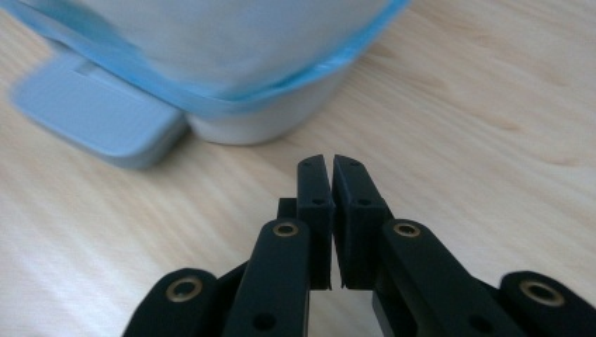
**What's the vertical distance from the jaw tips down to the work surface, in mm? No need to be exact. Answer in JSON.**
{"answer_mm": 32}

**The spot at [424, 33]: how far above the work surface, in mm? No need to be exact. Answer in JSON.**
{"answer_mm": 0}

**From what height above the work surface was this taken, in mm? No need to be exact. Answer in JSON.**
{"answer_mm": 134}

